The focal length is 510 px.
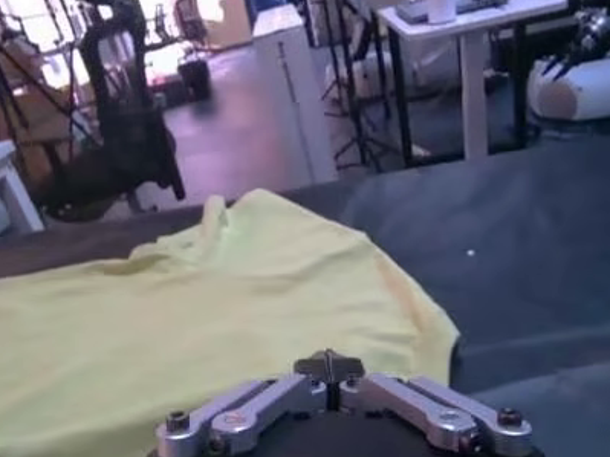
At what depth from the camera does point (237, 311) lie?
0.375m

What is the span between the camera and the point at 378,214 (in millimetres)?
468

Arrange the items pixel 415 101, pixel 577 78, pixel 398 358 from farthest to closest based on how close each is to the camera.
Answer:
pixel 415 101 > pixel 577 78 > pixel 398 358

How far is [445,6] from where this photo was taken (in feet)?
3.902

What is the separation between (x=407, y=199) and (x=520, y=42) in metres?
1.805

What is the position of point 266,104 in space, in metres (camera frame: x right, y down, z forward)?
(-0.316, -1.015, 4.167)

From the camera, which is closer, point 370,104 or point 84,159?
point 84,159

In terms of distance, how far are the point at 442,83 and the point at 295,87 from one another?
2.446m

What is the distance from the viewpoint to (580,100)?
235.3 centimetres

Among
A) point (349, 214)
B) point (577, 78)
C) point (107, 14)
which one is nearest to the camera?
point (349, 214)

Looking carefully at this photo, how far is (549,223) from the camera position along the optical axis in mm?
396

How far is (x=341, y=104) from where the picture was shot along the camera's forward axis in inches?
141.93

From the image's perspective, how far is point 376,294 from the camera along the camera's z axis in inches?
14.03

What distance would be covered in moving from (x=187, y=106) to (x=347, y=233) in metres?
4.561

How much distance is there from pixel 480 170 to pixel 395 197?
94mm

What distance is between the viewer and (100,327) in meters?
0.397

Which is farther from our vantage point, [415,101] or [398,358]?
[415,101]

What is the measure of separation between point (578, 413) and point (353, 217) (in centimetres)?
26.3

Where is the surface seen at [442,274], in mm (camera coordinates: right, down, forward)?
(101, 34, 368)

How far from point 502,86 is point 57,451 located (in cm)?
345.9

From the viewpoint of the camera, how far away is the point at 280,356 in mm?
323

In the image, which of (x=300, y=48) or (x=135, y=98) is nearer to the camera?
(x=300, y=48)

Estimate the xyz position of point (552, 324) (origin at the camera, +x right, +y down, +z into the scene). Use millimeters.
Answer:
(149, 58, 301)
